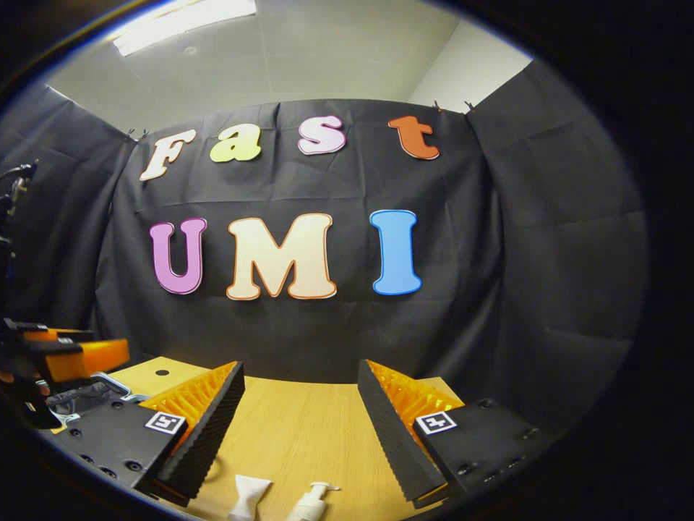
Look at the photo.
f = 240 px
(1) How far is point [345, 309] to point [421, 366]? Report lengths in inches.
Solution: ~15.2 inches
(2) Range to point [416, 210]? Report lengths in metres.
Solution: Close to 0.815 metres.
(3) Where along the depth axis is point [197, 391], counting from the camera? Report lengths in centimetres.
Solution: Close to 8.7 centimetres.
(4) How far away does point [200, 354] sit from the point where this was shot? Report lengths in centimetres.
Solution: The camera is 71.2 centimetres from point [200, 354].
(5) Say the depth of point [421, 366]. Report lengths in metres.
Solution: 0.746 metres.
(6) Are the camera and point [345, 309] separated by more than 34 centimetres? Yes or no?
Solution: Yes.
